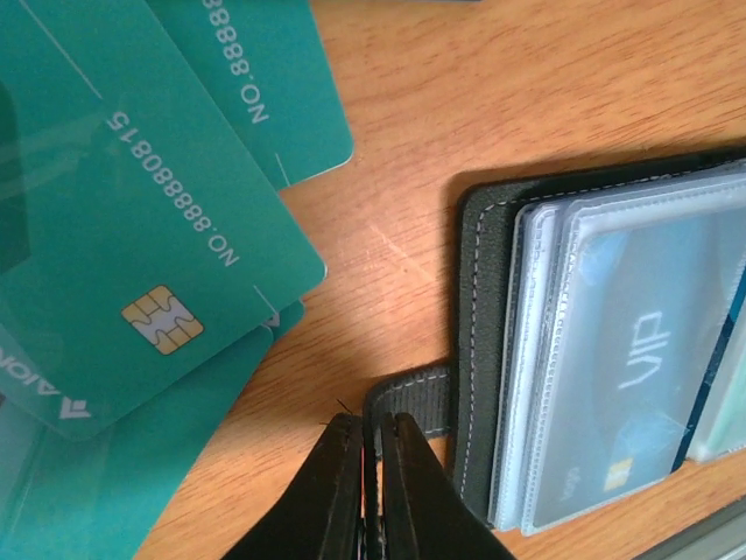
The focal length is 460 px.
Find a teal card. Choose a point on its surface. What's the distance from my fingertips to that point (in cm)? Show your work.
Where the fingertips would meet: at (372, 438), depth ≈ 9.5 cm
Teal card: at (254, 51), depth ≈ 6.6 cm
Ahead = object depth - fingertip depth = 6.6 - 9.5 = -2.9 cm
Right of the fingertips ≈ -1.7 cm
Down from the fingertips ≈ -6.6 cm
Straight-line distance = sqrt(ahead^2 + right^2 + down^2) = sqrt((-2.9)^2 + (-1.7)^2 + (-6.6)^2) = 7.4 cm
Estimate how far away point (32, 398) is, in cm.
7.3
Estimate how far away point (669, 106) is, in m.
0.095
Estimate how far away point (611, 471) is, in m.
0.124
